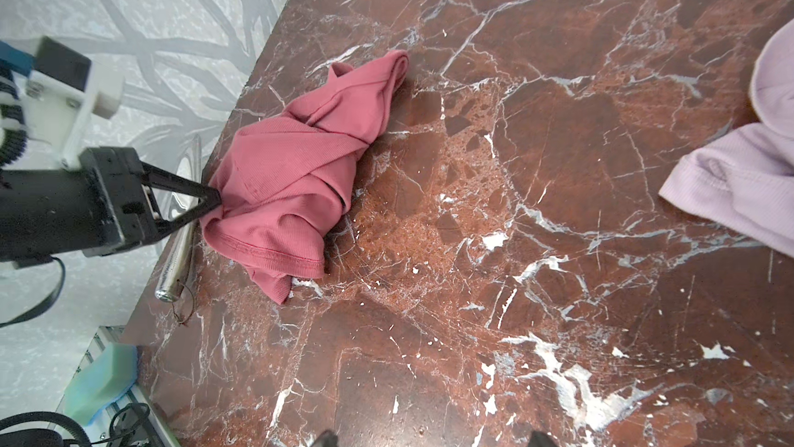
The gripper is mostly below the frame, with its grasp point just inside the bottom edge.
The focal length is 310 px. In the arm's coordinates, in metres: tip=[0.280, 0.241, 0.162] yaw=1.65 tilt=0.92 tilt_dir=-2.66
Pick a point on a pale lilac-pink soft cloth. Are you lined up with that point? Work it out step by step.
Pale lilac-pink soft cloth: at (783, 179)
Going straight down, the gripper lands at: (522, 411)
Gap right in the image ≈ 0.162 m
Gap up in the image ≈ 0.117 m
Image right, in the arm's axes = (cos(yaw), sin(yaw)) = (cos(1.65), sin(1.65)) = (-0.079, 0.997)
Image up, in the arm's axes = (-sin(yaw), cos(yaw)) = (-0.997, -0.079)
Move = gap right * image right + gap up * image up = 0.162 * (-0.079, 0.997) + 0.117 * (-0.997, -0.079) = (-0.129, 0.152) m
Goal = tip + move = (0.280, 0.241) + (-0.129, 0.152) = (0.151, 0.393) m
Distance to move = sqrt((-0.129)^2 + 0.152^2) = 0.199 m
Lined up (within 0.02 m)? 0.199 >= 0.02, so no
